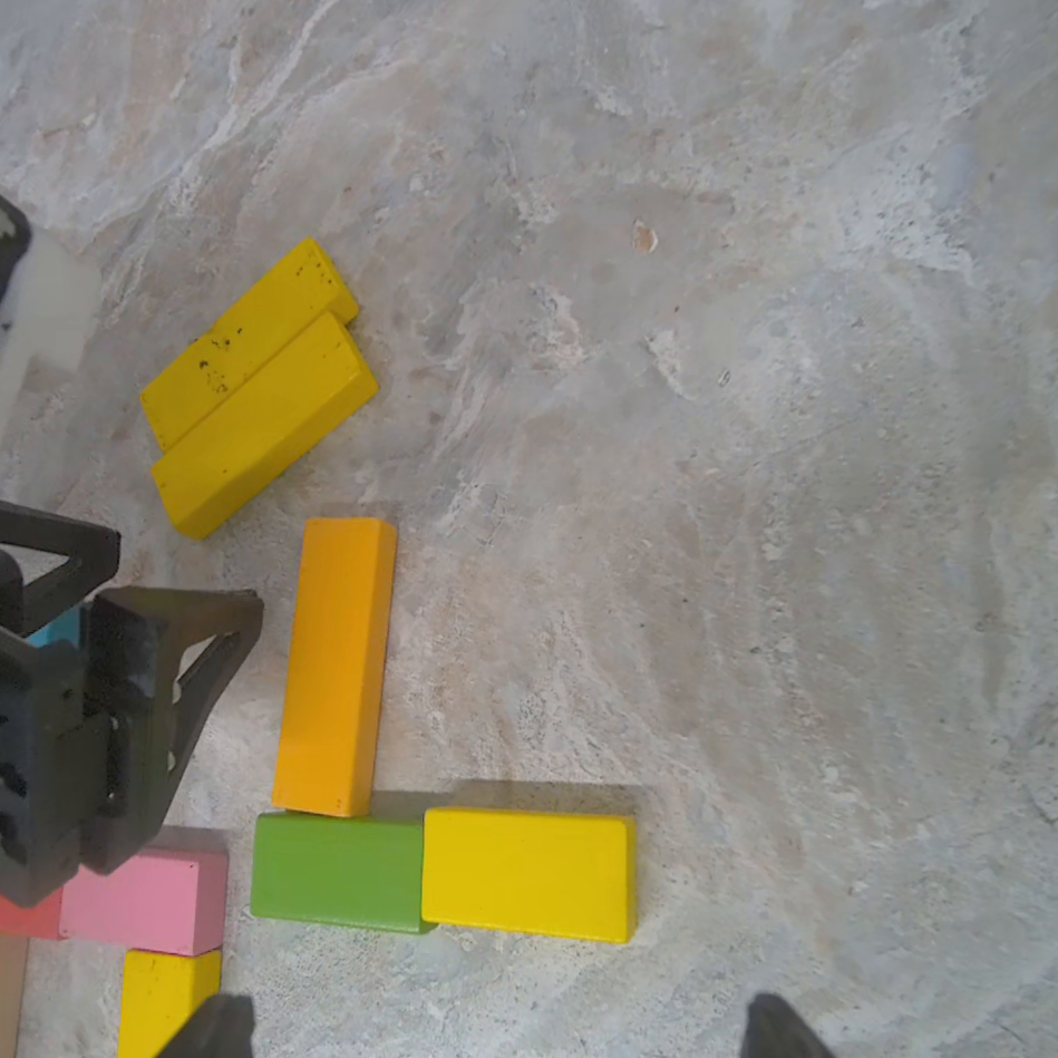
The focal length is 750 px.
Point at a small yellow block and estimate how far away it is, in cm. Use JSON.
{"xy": [301, 291], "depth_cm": 27.7}
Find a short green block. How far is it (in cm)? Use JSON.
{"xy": [338, 872], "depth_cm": 23.1}
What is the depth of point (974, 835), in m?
0.186
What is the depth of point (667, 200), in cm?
24.5
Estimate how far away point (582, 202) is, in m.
0.257
